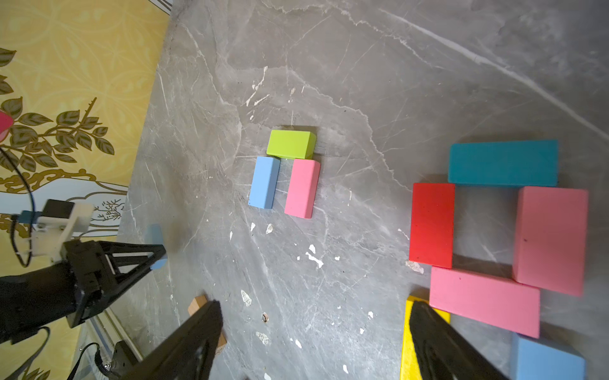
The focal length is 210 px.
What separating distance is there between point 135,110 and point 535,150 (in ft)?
2.27

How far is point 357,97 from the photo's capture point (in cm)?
22.9

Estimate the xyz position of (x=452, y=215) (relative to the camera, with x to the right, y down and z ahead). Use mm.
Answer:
(106, 17, 161)

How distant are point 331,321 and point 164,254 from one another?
254 mm

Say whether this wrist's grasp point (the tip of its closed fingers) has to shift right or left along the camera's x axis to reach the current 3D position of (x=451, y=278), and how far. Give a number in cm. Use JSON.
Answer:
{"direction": "right", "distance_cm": 10.1}

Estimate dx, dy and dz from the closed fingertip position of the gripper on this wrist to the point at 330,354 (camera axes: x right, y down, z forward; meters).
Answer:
(0.018, 0.098, 0.114)

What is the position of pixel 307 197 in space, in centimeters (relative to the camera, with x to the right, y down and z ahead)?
(-0.3, 0.6, 23.0)

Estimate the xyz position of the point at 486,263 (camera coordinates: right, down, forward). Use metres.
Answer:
(0.130, 0.050, 0.159)

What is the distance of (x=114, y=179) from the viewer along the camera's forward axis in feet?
1.66

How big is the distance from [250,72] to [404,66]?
0.22m

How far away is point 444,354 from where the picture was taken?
70 millimetres

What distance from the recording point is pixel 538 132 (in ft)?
0.50

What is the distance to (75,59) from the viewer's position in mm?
420

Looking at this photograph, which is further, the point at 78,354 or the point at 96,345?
the point at 78,354

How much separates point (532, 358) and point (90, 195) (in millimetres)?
727

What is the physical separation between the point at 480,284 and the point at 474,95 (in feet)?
0.45

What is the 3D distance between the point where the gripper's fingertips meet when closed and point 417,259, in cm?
11.1

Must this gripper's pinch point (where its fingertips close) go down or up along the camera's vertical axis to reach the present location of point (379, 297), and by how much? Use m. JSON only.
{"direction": "down", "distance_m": 0.039}

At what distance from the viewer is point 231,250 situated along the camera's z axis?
0.29 metres

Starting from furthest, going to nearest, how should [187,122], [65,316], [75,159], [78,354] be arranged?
[78,354] → [75,159] → [187,122] → [65,316]

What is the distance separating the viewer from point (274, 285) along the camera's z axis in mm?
252

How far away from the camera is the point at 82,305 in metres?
0.22

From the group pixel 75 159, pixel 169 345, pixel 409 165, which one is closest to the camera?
pixel 169 345

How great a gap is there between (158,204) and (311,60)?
0.37 metres

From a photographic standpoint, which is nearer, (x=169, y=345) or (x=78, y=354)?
(x=169, y=345)

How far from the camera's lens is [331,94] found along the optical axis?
0.24 meters

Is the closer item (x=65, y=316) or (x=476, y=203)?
(x=476, y=203)
